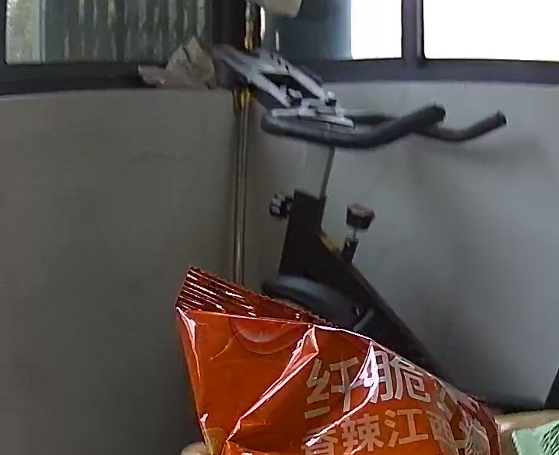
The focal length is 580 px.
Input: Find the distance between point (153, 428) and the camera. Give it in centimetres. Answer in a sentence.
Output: I'd say 131.3 centimetres.
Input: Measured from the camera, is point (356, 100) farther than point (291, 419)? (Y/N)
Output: Y.
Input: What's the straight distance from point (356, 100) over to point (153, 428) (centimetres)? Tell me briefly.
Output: Somewhere around 91.0 centimetres.
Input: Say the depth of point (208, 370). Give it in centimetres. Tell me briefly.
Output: Around 13.8 centimetres.
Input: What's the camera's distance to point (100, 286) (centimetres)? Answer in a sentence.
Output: I'd say 118.5 centimetres.
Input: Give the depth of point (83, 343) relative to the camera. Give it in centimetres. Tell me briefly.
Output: 115.0 centimetres from the camera.
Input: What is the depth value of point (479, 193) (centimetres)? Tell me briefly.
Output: About 118.8 centimetres.
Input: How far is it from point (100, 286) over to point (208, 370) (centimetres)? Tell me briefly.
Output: Around 110.9 centimetres.
